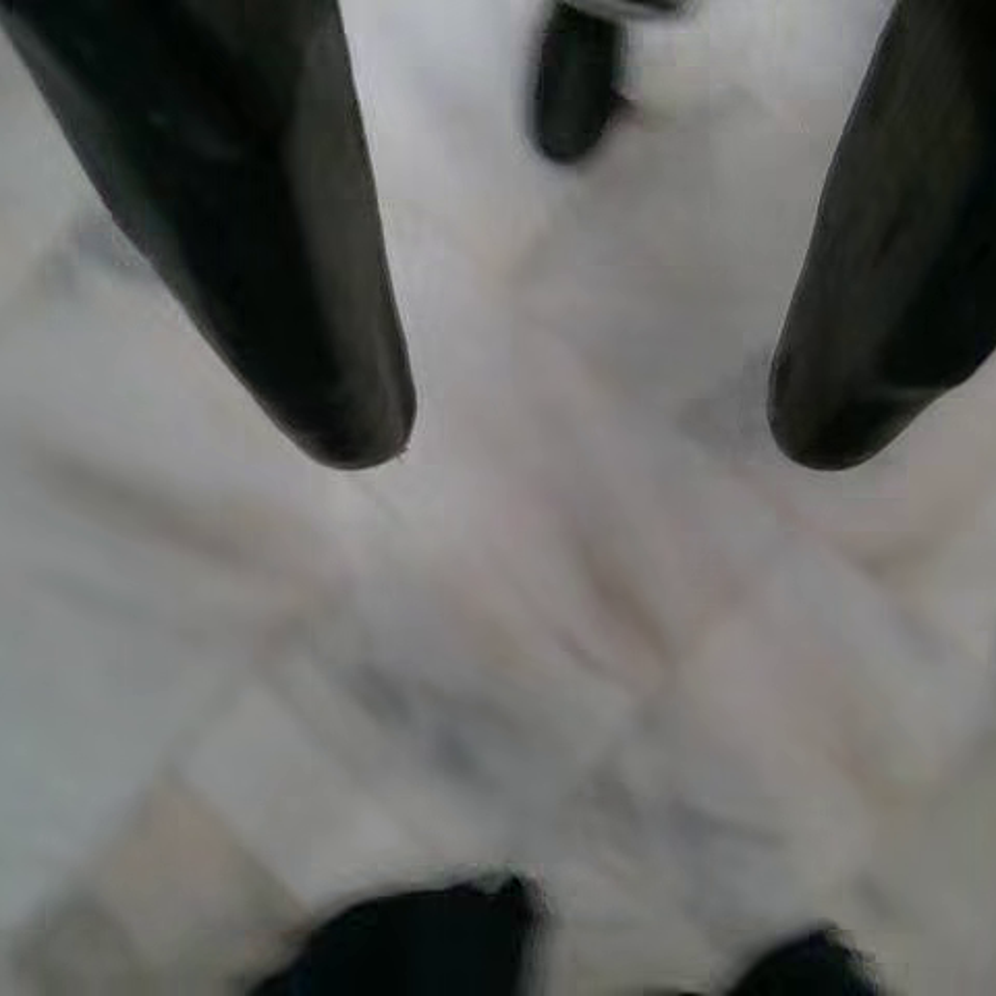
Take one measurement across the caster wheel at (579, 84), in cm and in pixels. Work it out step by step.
Physical size ≈ 5.5 cm
Edge pixels: (535, 79), (616, 89)
Apparent size = √((616 - 535)² + (89 - 79)²) = 82 px
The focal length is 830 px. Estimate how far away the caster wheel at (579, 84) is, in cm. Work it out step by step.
Distance from the camera = focal length · physical size / apparent size = 830 · 5.5 / 82 = 55.7 cm
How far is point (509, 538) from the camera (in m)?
0.662
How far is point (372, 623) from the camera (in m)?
0.666
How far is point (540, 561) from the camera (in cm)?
67.0
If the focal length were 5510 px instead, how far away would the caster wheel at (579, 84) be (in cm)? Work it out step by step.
Distance from the camera = focal length · physical size / apparent size = 5510 · 5.5 / 82 = 369.6 cm
